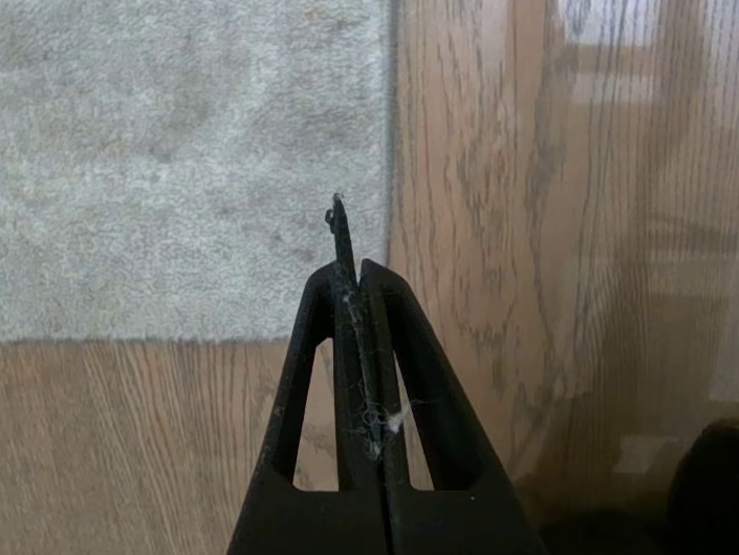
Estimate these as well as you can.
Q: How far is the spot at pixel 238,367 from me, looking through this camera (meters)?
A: About 0.519 meters from the camera.
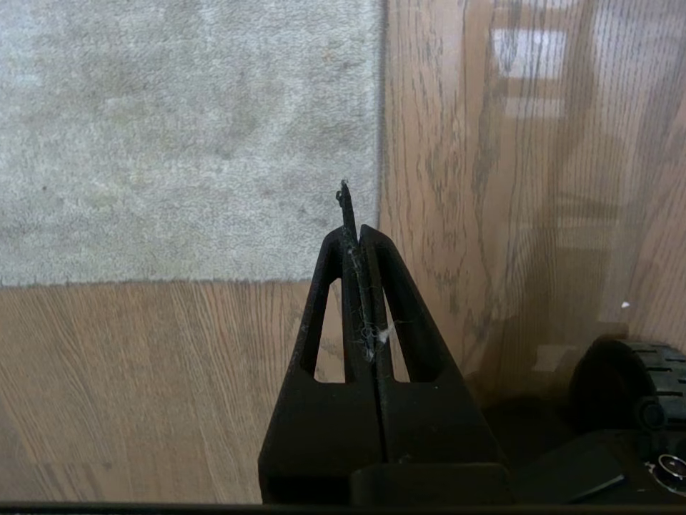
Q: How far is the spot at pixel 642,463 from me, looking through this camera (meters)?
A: About 0.360 meters from the camera.
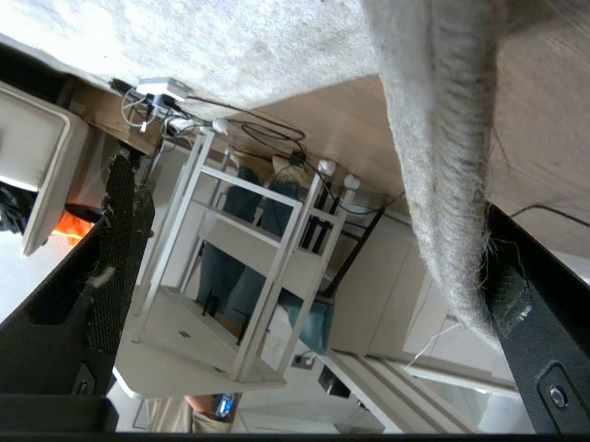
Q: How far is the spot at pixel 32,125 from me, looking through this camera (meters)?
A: About 1.236 meters from the camera.
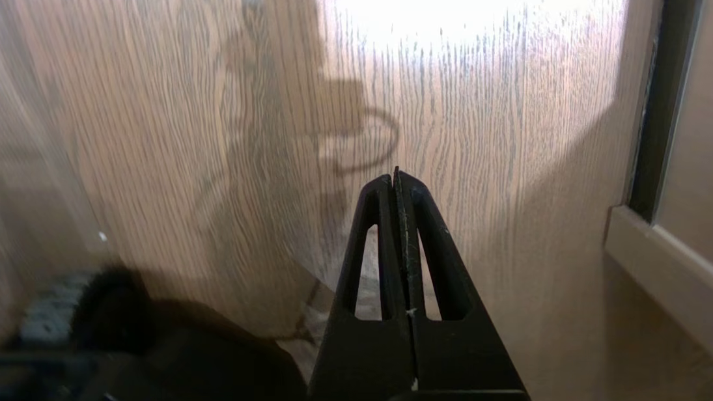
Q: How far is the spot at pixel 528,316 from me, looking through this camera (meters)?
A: About 0.561 meters from the camera.
